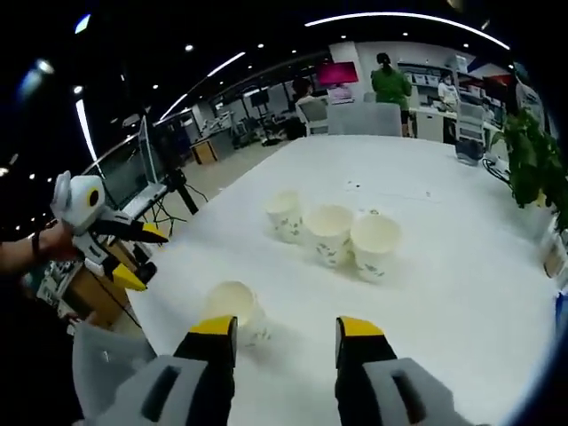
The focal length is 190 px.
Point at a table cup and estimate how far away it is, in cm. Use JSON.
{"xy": [282, 210], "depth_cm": 32.9}
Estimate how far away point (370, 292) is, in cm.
24.8
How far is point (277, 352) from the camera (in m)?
0.21
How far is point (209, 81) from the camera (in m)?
3.69
